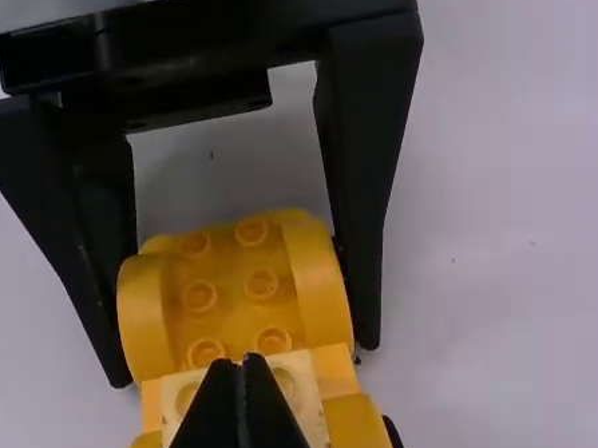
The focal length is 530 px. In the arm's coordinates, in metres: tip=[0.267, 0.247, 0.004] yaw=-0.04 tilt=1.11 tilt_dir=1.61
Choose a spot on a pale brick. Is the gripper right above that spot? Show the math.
Pale brick: at (307, 381)
Where the gripper would land: (266, 443)
Error right in the image: about 0.013 m
Error up in the image: about 0.005 m
Image right, in the arm's axes = (cos(yaw), sin(yaw)) = (cos(-0.04), sin(-0.04)) = (0.999, -0.040)
Image up, in the arm's axes = (-sin(yaw), cos(yaw)) = (0.040, 0.999)
Move = error right * image right + error up * image up = 0.013 * (0.999, -0.040) + 0.005 * (0.040, 0.999) = (0.013, 0.004) m
New position = tip + move = (0.267, 0.247) + (0.013, 0.004) = (0.280, 0.251) m
Length of the move = sqrt(0.013^2 + 0.004^2) = 0.014 m
Lined up (within 0.02 m)? 0.014 < 0.02, so yes
